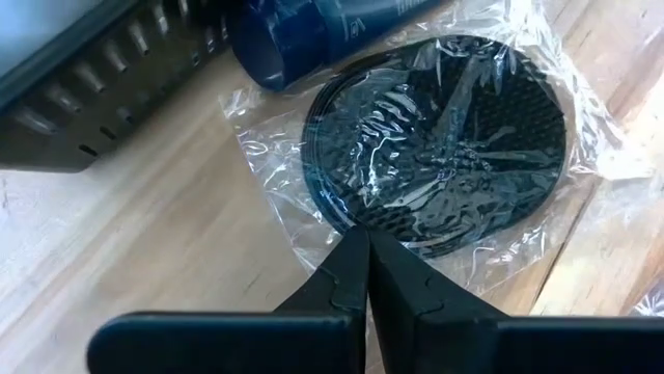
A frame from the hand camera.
| the dark ribbed disc aperture needed | 0.087 metres. |
| range to the dark blue bottle | 0.100 metres. |
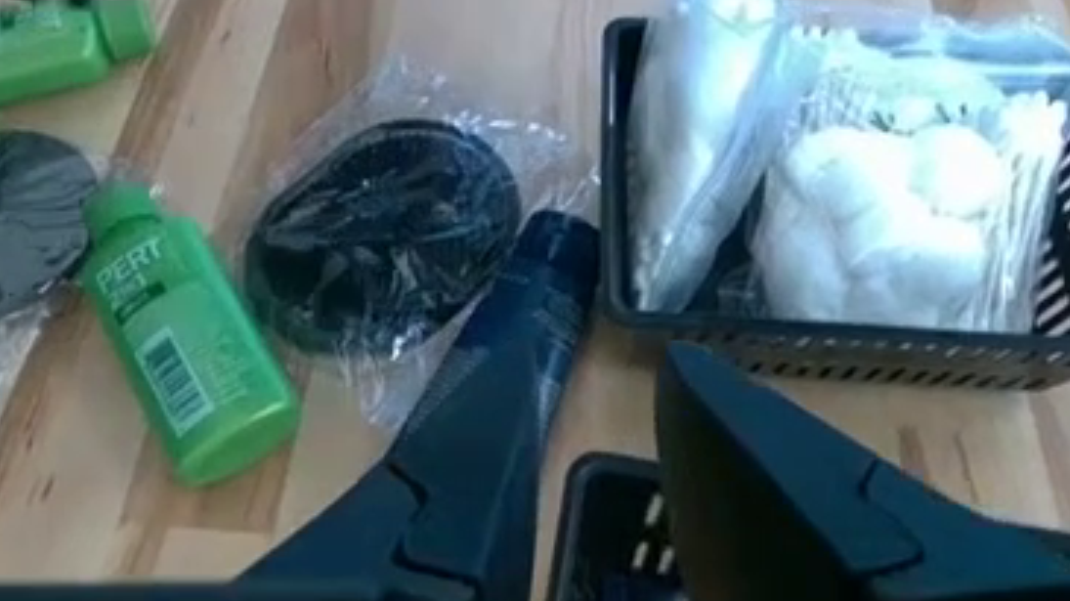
| the green bottle @ (203, 373) aperture needed | 0.035 metres. |
| range to the green bottle @ (203, 373) | 0.263 metres. |
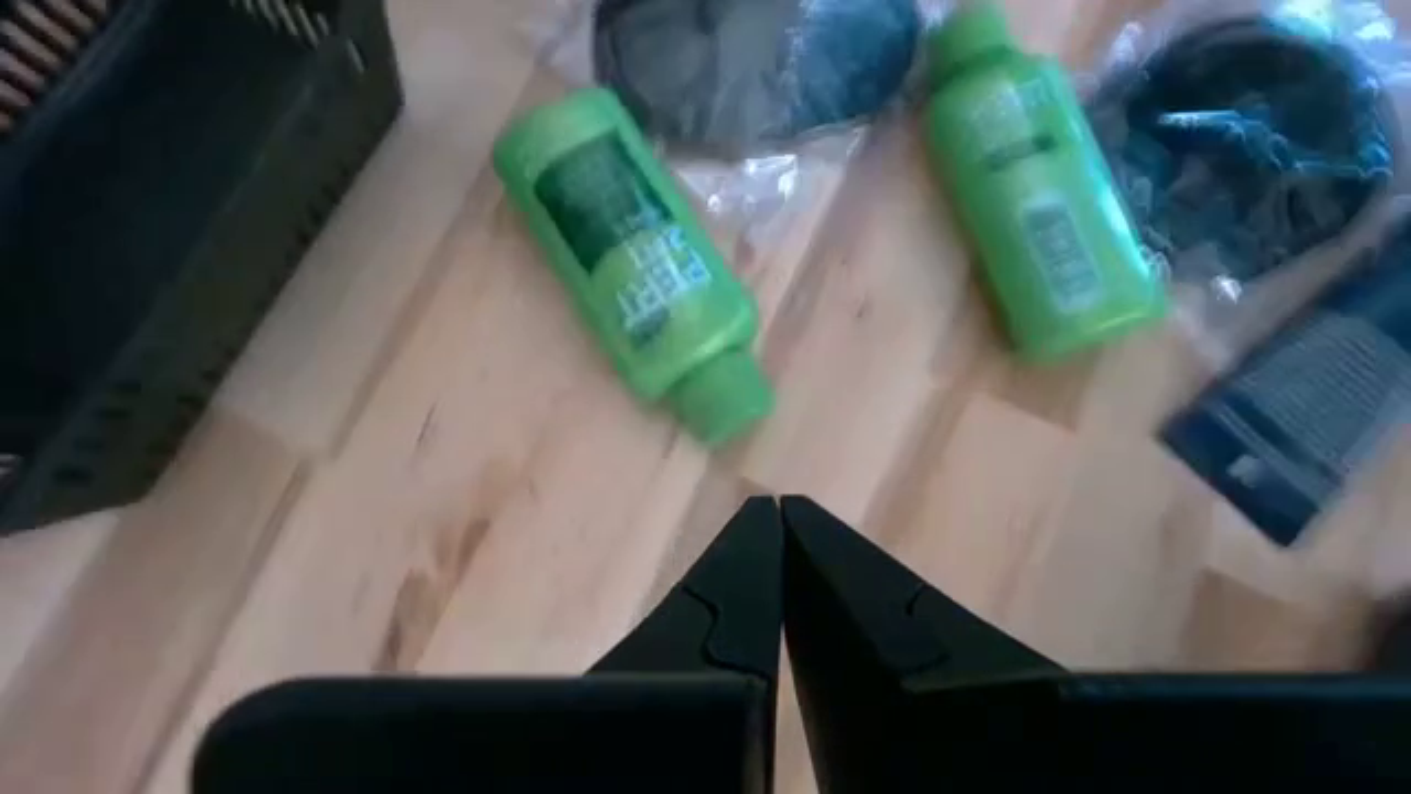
| range to the blue-black packet | 0.191 metres. |
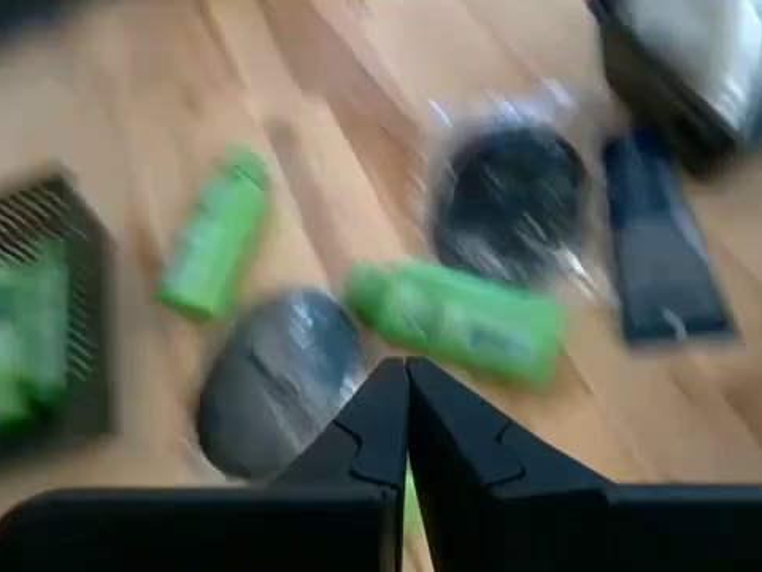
| range to the small green bottle @ (488, 326) | 0.220 metres. |
